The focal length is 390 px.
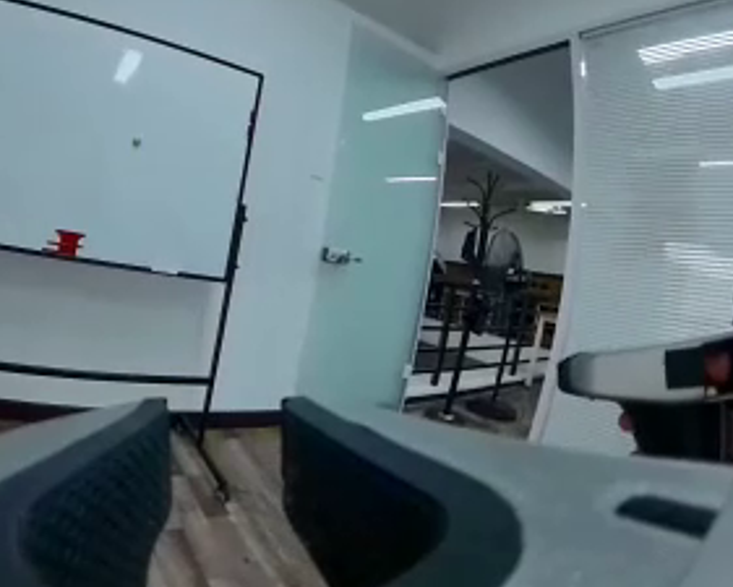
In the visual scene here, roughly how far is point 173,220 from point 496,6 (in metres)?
2.64

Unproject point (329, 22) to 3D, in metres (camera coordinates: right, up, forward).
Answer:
(-0.120, 1.560, 1.987)

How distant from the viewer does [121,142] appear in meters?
1.14

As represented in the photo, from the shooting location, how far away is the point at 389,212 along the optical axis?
2.43 metres

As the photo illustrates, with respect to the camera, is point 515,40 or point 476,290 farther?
point 476,290

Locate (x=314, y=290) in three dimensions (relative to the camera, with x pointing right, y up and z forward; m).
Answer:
(-0.278, 0.010, 2.184)

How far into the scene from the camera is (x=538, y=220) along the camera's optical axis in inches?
144.37

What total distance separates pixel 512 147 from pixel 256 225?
2.40 meters

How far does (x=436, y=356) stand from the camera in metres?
3.50

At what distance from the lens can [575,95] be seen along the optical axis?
6.618ft

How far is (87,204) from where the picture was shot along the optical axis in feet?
3.65

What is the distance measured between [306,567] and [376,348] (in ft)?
4.68

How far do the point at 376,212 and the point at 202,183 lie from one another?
3.928ft

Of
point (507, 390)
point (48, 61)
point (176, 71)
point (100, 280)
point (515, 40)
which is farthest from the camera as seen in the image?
point (507, 390)

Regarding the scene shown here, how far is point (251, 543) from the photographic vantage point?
1.29 metres

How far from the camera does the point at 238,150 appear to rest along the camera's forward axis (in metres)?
1.47

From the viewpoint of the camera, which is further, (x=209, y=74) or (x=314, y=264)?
(x=314, y=264)

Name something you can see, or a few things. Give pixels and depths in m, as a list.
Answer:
- magnet (131, 144): 1.171 m
